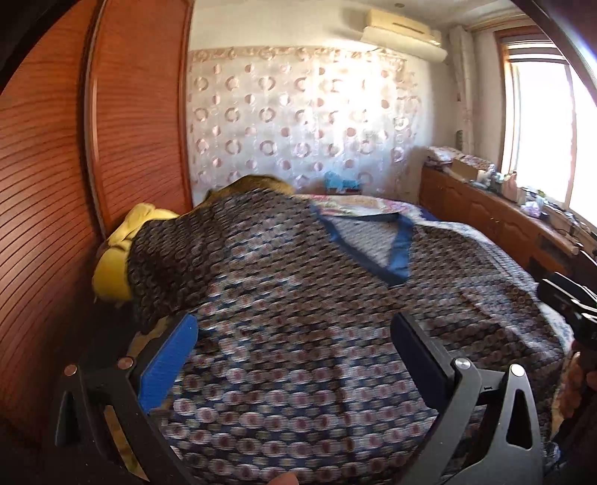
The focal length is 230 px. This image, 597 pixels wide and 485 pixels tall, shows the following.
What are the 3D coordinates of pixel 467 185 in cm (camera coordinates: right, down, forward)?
(140.2, -52.9, 140.3)

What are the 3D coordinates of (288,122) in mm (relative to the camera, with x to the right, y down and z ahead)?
(-37, -1160, 1856)

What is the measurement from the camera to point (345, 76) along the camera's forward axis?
1617mm

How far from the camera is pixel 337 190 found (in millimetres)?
1996

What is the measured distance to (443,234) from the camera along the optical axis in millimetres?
444

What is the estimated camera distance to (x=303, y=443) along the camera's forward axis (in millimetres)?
131

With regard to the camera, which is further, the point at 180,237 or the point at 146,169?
the point at 146,169

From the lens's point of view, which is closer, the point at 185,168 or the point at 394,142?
the point at 185,168

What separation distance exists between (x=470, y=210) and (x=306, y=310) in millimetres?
1822

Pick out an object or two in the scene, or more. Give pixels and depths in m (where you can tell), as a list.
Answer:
- slatted wardrobe [93, 168]
- yellow cushion [115, 257]: 0.490 m
- patterned shirt [299, 298]: 0.273 m
- bed [457, 255]: 0.376 m

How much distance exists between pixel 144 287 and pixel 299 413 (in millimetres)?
243

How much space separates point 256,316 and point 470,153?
240.2 centimetres

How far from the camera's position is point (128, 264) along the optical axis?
0.272 metres

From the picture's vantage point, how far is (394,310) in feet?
0.842

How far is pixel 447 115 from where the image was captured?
1716mm

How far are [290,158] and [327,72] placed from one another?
0.925m

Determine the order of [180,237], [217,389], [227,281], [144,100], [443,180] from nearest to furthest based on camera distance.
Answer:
[217,389] → [227,281] → [180,237] → [144,100] → [443,180]

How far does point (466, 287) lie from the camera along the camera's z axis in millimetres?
290
